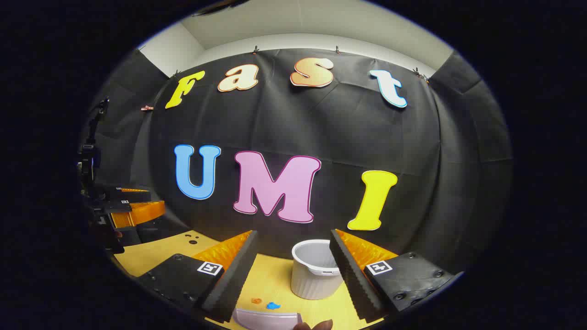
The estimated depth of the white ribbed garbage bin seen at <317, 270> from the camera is 30.9 centimetres.
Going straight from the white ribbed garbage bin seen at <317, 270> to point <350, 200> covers 37.4 centimetres.
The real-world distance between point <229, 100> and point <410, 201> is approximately 109.0 centimetres.
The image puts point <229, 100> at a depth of 62.2 centimetres.
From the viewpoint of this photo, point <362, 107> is 56.4 centimetres away.
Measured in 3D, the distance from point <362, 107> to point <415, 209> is 65.6 centimetres.
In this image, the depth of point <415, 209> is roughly 55.6 centimetres.
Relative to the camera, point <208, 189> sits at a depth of 65.2 centimetres.
